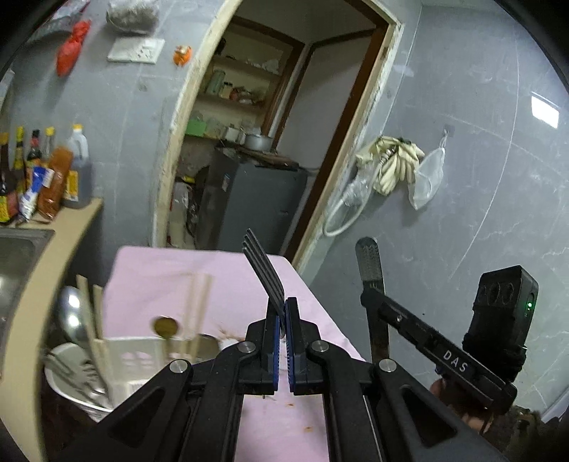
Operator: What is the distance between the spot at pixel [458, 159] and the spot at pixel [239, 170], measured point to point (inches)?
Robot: 40.5 in
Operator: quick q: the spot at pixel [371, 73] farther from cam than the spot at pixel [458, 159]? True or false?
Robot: True
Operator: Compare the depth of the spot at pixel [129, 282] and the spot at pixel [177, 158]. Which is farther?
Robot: The spot at pixel [177, 158]
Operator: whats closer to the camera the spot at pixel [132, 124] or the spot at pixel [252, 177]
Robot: The spot at pixel [132, 124]
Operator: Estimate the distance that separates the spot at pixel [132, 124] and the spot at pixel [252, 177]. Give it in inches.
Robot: 29.1 in
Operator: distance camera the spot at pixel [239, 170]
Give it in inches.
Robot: 43.0 in
